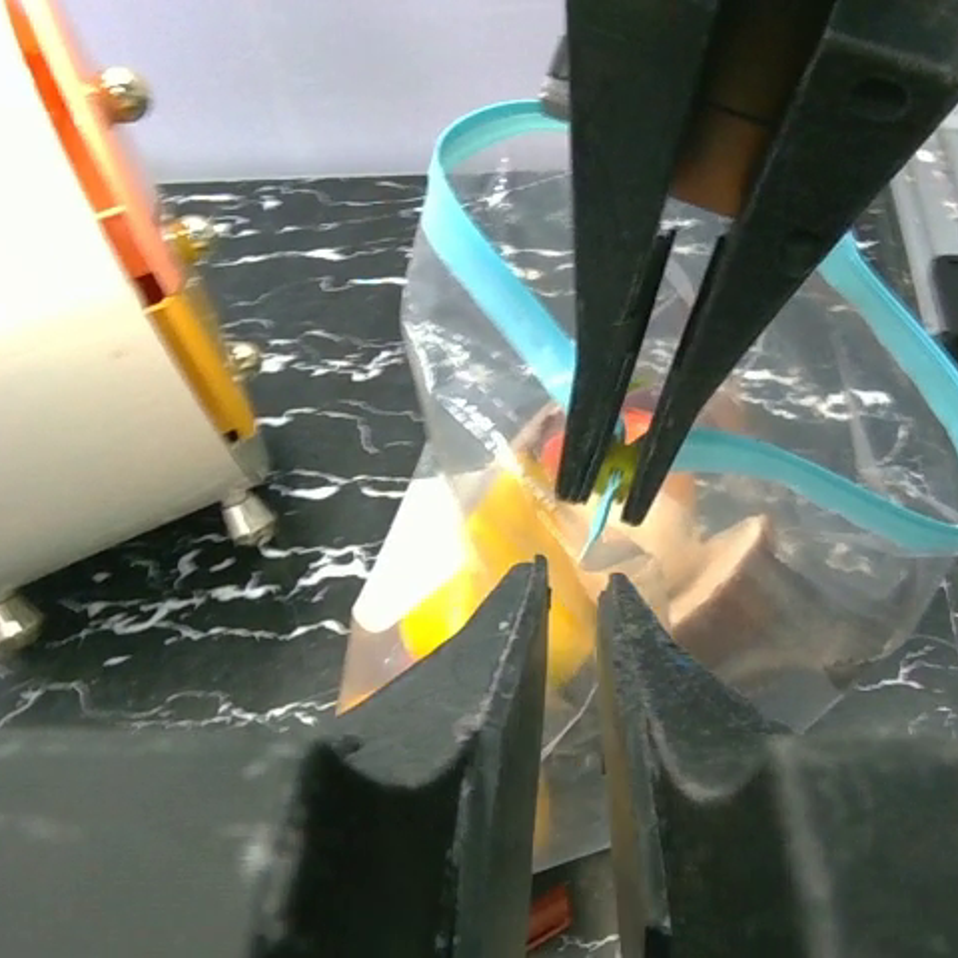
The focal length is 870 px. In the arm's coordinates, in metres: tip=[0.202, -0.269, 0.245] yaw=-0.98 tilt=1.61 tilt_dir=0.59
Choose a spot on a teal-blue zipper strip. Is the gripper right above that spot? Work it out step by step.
Teal-blue zipper strip: pixel (717, 450)
Where the gripper would land: (615, 956)
Error right in the image ≈ 0.032 m
Error up in the image ≈ 0.059 m
Image right, in the arm's axes = (cos(yaw), sin(yaw)) = (cos(-0.98), sin(-0.98)) = (0.557, -0.830)
Image up, in the arm's axes = (-sin(yaw), cos(yaw)) = (0.830, 0.557)
Move = error right × image right + error up × image up = 0.032 × (0.557, -0.830) + 0.059 × (0.830, 0.557) = (0.067, 0.006) m
Goal = tip + move = (0.202, -0.269) + (0.067, 0.006) = (0.269, -0.263) m
Distance to move = √(0.067² + 0.006²) = 0.067 m
Lined up (within 0.02 m)? 0.067 ≥ 0.02, so no
